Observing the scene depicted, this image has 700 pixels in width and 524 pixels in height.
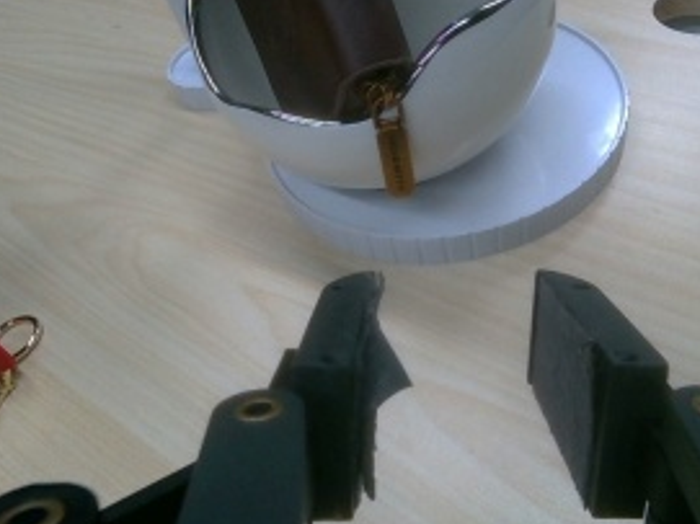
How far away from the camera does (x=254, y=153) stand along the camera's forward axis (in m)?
0.295

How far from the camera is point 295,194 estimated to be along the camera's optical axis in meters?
0.249

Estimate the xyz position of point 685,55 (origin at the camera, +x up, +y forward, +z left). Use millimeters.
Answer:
(105, 271, -170)

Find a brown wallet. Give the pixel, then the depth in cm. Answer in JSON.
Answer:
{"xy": [311, 29], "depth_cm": 16.8}

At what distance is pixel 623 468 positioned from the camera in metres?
0.072

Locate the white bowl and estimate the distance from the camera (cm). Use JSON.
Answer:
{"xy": [466, 86], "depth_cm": 17.4}

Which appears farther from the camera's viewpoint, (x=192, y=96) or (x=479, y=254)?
(x=192, y=96)

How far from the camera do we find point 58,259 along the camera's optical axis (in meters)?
0.278

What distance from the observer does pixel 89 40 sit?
414mm

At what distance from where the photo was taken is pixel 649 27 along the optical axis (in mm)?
291

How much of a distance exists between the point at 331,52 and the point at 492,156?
0.330 ft

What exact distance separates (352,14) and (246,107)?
0.171ft

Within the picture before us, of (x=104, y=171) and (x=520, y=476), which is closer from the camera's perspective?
(x=520, y=476)

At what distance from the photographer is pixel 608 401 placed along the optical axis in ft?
0.231

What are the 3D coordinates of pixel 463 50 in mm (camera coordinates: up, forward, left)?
(63, 167, -34)

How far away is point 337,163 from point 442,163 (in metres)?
0.038

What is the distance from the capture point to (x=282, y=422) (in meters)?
0.068

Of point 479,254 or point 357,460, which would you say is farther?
point 479,254
